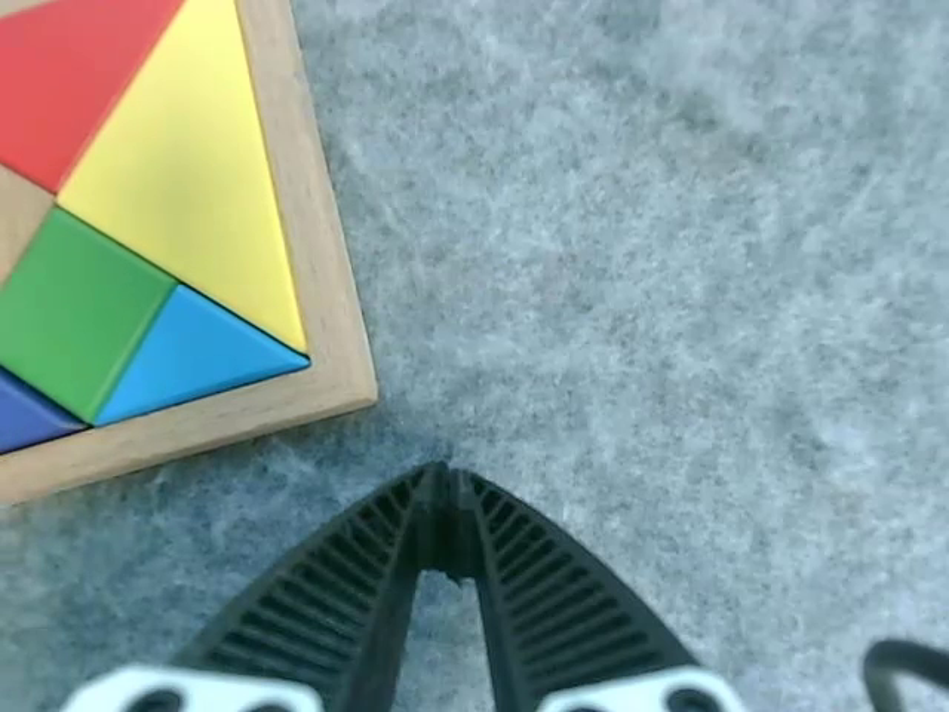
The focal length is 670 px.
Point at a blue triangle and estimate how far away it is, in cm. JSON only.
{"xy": [199, 352], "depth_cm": 13.6}
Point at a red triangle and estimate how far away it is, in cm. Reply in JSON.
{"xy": [70, 52], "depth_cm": 15.0}
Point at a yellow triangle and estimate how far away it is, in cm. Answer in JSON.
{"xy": [172, 181], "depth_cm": 14.1}
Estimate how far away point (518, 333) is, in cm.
13.7
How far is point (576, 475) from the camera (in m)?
0.13
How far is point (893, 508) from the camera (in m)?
0.12
